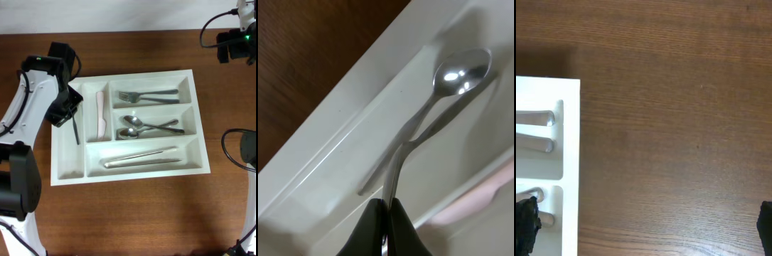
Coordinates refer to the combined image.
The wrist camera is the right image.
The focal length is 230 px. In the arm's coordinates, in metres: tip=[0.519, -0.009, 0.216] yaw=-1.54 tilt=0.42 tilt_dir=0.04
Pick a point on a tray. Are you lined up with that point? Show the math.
Tray: pixel (569, 142)
Where the gripper would land: (648, 152)
Offset right in the picture ≈ -0.089 m
Offset up in the picture ≈ 0.016 m
Picture right, in the arm's axes = (cos(yaw), sin(yaw)) = (cos(-1.54), sin(-1.54)) = (0.031, -1.000)
Picture up, in the arm's axes = (-sin(yaw), cos(yaw)) = (1.000, 0.031)
Move = offset right * picture right + offset up * picture up = -0.089 * (0.031, -1.000) + 0.016 * (1.000, 0.031) = (0.013, 0.089) m
Goal = tip + move = (0.519, -0.009) + (0.013, 0.089) = (0.532, 0.080) m
Length of the move = sqrt(0.013^2 + 0.089^2) = 0.090 m
Lined up (within 0.02 m)? 0.090 >= 0.02, so no
